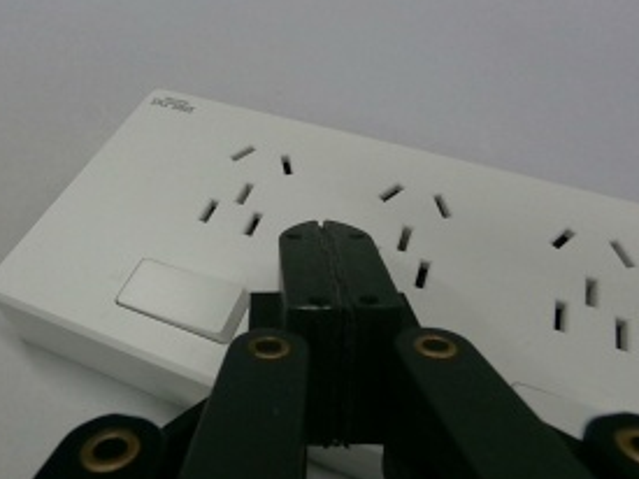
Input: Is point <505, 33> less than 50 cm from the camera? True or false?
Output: True.
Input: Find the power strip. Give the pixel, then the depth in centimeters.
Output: <503, 256>, 12.7 cm
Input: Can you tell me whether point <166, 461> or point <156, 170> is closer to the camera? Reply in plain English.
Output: Point <166, 461> is in front.
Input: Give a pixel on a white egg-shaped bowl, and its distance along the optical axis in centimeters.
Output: I can't spot any white egg-shaped bowl.
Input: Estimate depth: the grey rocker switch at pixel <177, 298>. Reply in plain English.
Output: I'd say 11.4 cm.
